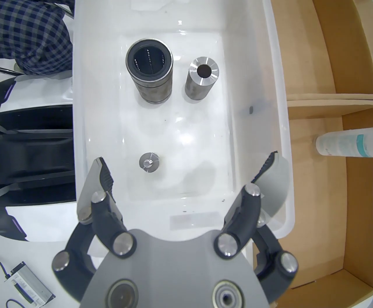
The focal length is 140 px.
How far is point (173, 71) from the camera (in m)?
0.221
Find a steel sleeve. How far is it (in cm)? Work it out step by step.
Location: (202, 77)
Edge pixels: (187, 75), (215, 81)
Apparent span = √((215 - 187)² + (81 - 75)²) = 29 px
Physical span ≈ 3.6 cm
Distance = focal length · physical span / apparent span = 140 · 3.6 / 29 = 17.4 cm
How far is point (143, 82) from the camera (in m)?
0.150
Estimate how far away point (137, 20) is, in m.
0.196
